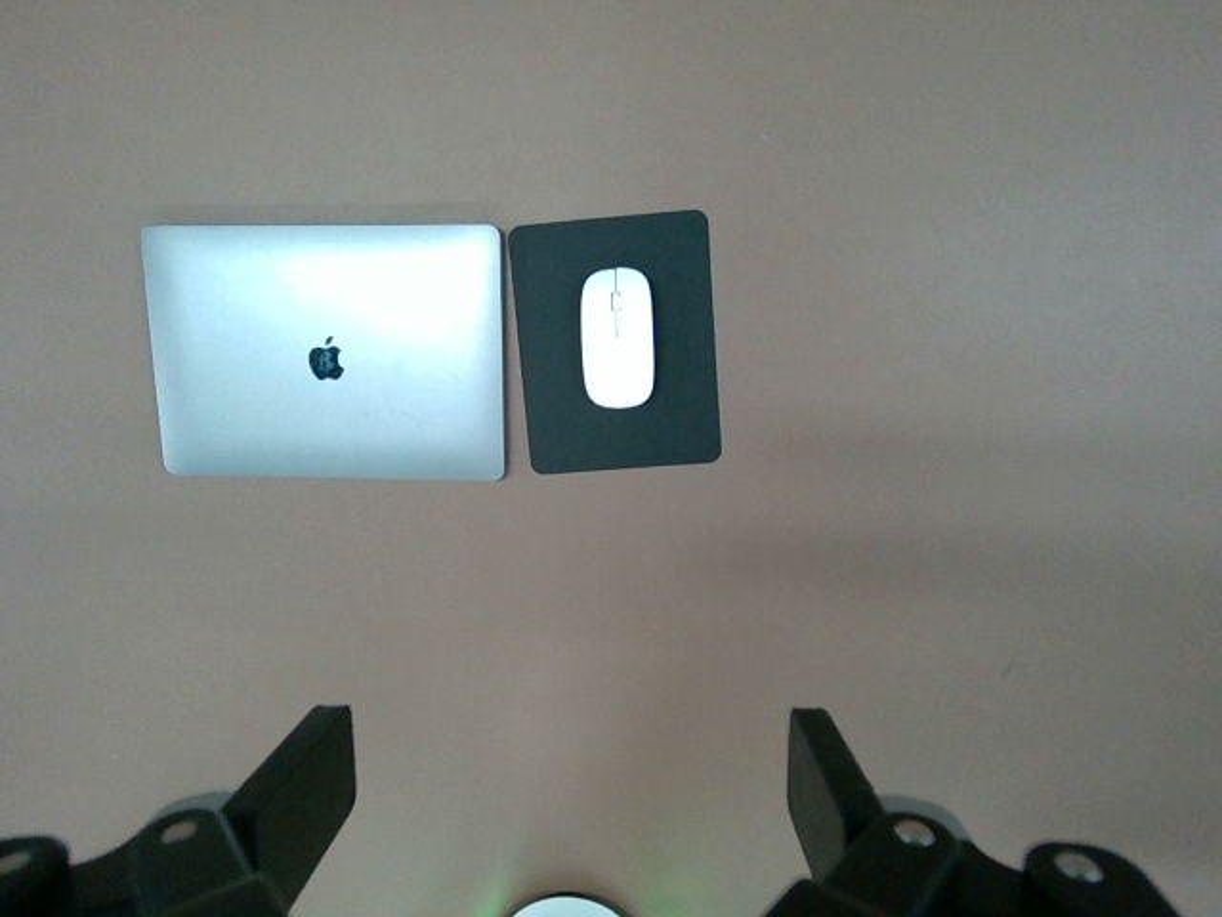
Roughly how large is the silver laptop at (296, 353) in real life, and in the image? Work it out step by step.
Actual size ~ 30.5 cm
Edges: (153, 353), (501, 353)
Size in pixels = 501 - 153 = 348 px
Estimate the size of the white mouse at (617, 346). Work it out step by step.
Actual size ~ 11.3 cm
Edges: (614, 268), (620, 407)
Size in pixels = sqrt((620 - 614)**2 + (407 - 268)**2) = 139 px
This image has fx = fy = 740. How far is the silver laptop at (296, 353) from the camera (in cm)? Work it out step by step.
Depth = focal length * actual size / size in pixels = 740 * 30.5 / 348 = 64.9 cm
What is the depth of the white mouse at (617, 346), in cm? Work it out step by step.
Depth = focal length * actual size / size in pixels = 740 * 11.3 / 139 = 60.2 cm
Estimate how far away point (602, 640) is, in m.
0.671
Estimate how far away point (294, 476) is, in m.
0.651
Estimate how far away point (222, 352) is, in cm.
63.2
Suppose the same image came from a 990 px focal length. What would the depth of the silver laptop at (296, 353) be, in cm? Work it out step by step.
Depth = focal length * actual size / size in pixels = 990 * 30.5 / 348 = 86.8 cm
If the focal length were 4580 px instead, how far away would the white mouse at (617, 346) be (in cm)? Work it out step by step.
Depth = focal length * actual size / size in pixels = 4580 * 11.3 / 139 = 372.3 cm
